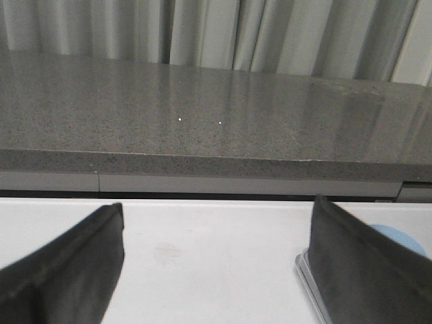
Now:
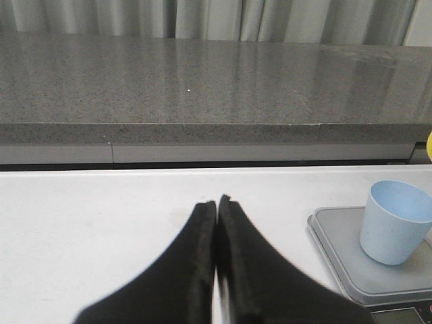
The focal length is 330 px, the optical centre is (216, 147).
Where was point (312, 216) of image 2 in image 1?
[300, 255]
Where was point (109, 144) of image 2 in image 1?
[95, 172]
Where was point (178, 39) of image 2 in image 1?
[172, 65]
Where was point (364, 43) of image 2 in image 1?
[354, 77]
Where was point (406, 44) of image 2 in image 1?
[393, 80]
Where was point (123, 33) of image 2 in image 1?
[117, 56]
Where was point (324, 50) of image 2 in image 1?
[314, 84]
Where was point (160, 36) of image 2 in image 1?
[155, 61]
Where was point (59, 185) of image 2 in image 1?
[41, 214]
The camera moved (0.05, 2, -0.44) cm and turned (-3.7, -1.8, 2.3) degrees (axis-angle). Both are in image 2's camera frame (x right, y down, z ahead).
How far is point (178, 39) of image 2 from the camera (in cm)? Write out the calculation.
Same point in image 1: (172, 65)
Lens distortion: small
Without the rotation = (172, 65) rotated by (3.7, 1.8, -2.3) degrees = (178, 44)
Shift in y = 44 − 39 = 5 px, too small to triangulate
Estimated depth ≈ 109.9 cm
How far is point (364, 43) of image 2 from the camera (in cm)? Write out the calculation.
Same point in image 1: (354, 77)
Lens distortion: small
Without the rotation = (354, 77) rotated by (3.7, 1.8, -2.3) degrees = (365, 47)
Shift in y = 47 − 43 = 4 px, too small to triangulate
Estimated depth ≈ 120.8 cm
